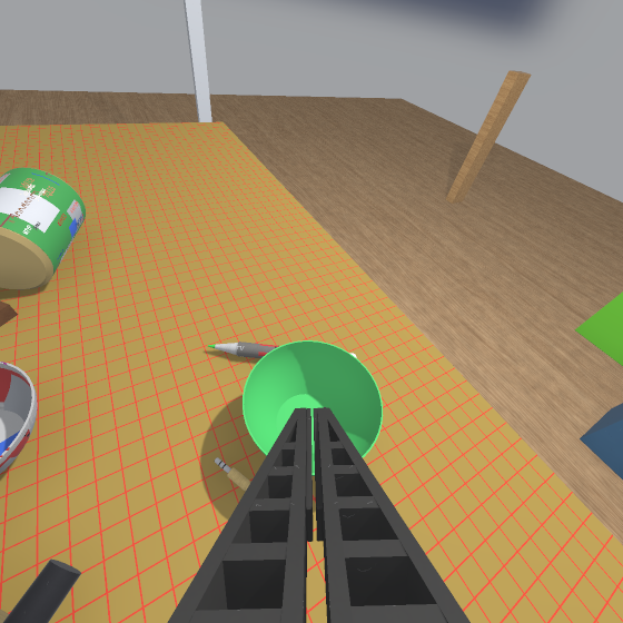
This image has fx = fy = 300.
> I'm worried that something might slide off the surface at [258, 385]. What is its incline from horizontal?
about 65 deg
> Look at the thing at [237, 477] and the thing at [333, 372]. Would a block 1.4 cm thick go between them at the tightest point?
yes
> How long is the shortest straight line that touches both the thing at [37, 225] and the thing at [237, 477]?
about 23.7 cm
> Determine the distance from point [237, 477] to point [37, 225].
about 28.3 cm
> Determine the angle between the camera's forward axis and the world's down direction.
about 43 deg
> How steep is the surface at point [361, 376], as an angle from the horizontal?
about 73 deg
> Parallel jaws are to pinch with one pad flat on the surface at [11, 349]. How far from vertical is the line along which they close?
about 0 deg
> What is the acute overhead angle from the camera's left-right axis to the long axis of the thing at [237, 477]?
about 33 deg
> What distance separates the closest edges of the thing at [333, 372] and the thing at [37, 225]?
about 22.4 cm
